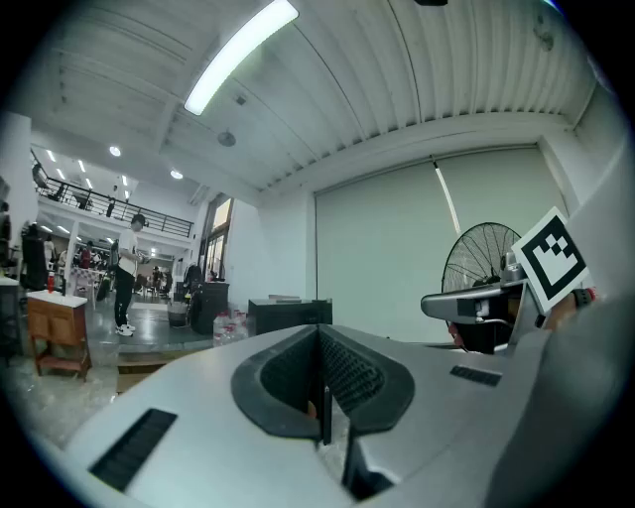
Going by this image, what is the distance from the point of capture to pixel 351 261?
1.957 meters

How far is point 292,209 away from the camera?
7.982ft

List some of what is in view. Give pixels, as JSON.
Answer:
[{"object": "person", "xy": [127, 273]}]

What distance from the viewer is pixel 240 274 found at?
2.897 metres

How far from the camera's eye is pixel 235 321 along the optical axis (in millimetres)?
1911

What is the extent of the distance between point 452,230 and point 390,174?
1.131 metres

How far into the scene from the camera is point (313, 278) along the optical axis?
211.2 cm

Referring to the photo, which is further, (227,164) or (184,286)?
(184,286)

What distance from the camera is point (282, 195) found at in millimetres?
2667

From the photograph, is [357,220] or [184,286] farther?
[184,286]

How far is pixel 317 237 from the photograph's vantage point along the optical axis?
91.66 inches

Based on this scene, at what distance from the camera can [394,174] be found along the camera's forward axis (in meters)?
1.845

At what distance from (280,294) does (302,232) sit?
97.9cm

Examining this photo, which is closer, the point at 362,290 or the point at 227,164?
the point at 362,290

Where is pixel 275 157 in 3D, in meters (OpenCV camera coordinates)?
(-0.656, -1.501, 2.087)

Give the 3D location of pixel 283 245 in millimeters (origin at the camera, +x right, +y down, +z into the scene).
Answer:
(-540, -114, 2357)

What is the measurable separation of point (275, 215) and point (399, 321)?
2.503m

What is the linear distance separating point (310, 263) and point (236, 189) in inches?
78.16
